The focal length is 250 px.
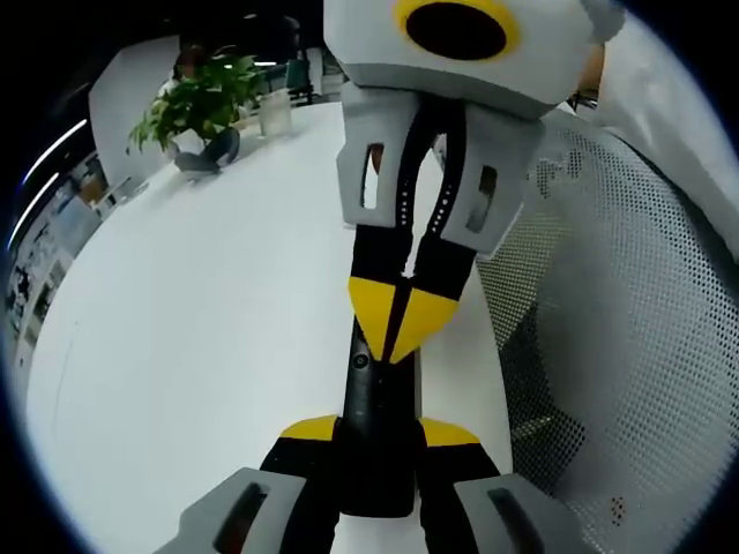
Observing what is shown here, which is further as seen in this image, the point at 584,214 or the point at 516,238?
the point at 516,238

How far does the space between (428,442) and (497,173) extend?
0.367ft

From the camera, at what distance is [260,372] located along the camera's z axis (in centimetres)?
14.5

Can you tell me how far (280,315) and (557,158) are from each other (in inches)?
10.57

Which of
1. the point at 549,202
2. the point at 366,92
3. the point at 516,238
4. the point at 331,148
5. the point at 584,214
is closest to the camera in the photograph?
the point at 366,92

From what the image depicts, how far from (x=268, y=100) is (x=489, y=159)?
64.4 cm

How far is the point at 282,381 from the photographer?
0.142m

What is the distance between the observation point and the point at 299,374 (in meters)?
0.145

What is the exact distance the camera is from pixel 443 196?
0.327ft

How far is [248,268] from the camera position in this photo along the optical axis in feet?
0.674

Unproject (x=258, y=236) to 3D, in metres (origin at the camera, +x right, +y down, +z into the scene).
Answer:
(-0.135, -0.066, 0.236)

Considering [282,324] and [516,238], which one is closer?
[282,324]

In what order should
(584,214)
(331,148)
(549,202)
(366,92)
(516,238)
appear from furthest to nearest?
(331,148) → (516,238) → (549,202) → (584,214) → (366,92)

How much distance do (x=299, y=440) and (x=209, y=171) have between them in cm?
53.7

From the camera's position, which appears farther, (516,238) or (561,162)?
(516,238)

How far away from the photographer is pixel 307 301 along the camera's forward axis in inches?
7.13

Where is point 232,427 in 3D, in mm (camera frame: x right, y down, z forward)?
(-96, 84, 119)

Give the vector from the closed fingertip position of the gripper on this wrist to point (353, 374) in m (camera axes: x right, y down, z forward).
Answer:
(-0.014, -0.004, 0.016)

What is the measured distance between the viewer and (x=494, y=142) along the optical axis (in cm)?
7.5

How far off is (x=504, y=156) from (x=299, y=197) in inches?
10.54

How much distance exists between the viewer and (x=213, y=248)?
22.7cm

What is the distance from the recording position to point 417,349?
0.154 metres

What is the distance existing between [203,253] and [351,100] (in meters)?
0.243

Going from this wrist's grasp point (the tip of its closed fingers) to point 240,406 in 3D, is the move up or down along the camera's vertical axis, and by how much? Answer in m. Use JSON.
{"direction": "down", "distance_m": 0.021}

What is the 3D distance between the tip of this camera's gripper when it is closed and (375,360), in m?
0.023

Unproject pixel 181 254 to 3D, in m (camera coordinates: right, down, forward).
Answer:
(-0.249, -0.053, 0.225)

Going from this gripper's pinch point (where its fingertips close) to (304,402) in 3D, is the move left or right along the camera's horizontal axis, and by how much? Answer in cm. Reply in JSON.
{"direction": "left", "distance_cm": 4.5}
